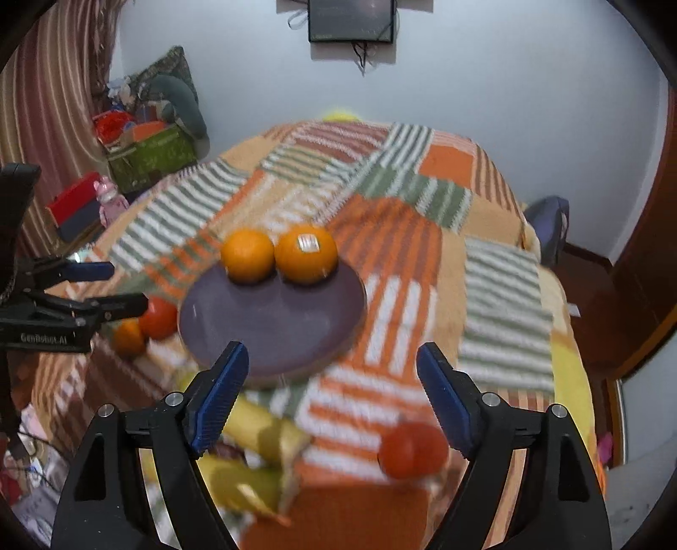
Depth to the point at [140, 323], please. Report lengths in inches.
9
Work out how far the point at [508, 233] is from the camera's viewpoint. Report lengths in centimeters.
40
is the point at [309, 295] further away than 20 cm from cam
yes
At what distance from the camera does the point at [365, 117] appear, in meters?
1.13
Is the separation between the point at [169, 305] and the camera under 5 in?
no
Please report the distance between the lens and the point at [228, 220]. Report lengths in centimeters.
38
